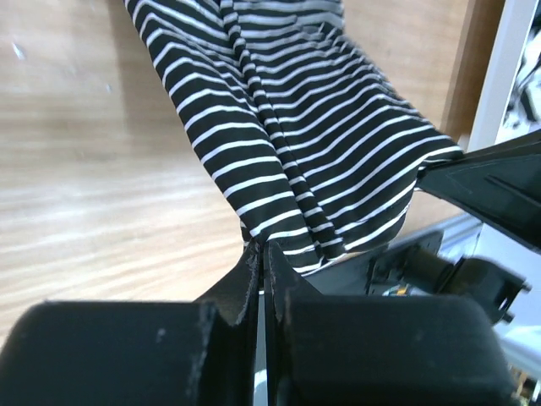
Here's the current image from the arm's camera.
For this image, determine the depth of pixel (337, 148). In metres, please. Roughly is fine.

0.20 m

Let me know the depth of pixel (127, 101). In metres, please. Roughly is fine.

0.21 m

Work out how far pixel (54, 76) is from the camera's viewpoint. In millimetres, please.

183 mm

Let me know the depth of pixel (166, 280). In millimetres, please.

272 mm

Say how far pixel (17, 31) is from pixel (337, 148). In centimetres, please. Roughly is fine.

18 cm

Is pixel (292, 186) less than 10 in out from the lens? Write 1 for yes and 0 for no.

1

